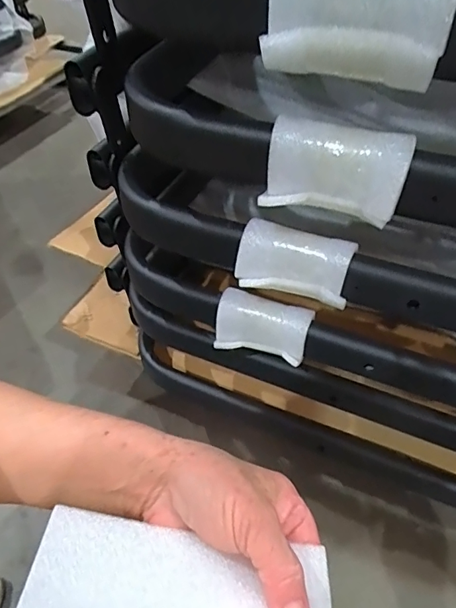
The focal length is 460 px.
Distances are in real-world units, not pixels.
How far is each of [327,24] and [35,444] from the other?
0.816 ft

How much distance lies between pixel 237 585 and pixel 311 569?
0.040m

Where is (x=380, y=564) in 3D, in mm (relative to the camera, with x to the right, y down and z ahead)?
(193, 330, 555)

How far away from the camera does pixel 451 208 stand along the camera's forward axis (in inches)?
10.68

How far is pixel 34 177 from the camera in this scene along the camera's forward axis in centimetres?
120.6

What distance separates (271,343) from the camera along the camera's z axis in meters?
0.406

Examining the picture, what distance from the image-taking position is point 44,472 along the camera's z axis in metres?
0.240

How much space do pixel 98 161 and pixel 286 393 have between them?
1.107 ft

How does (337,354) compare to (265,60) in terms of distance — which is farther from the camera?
(337,354)

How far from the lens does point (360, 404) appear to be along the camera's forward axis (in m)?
0.455

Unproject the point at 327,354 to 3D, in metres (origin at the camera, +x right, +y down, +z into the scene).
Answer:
(0.089, 0.046, 0.405)

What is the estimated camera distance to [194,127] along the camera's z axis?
0.311 metres

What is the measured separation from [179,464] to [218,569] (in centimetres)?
5.4

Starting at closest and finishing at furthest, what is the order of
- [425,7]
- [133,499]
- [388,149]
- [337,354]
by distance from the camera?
1. [425,7]
2. [133,499]
3. [388,149]
4. [337,354]

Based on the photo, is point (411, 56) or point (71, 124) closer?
point (411, 56)

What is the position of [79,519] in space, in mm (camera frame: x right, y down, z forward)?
(-72, 104, 214)

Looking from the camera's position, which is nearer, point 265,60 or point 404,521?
point 265,60

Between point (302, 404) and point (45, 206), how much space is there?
85.3 cm

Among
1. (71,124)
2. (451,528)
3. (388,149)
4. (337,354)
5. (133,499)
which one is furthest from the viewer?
(71,124)

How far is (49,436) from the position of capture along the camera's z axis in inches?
9.54

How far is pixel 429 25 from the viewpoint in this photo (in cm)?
20.4

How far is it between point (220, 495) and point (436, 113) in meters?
0.398

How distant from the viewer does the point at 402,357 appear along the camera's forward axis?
370 millimetres
